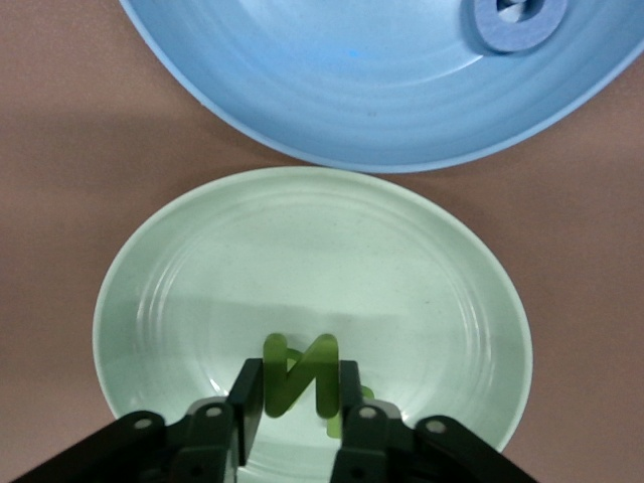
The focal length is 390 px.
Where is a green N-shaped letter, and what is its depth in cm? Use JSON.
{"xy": [318, 364], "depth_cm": 14.8}
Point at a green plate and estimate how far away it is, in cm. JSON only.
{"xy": [303, 254], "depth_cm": 17.7}
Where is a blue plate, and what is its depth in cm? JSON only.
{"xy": [376, 86], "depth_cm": 15.0}
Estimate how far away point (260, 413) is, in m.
0.153
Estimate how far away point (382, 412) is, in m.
0.119
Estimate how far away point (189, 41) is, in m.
0.136
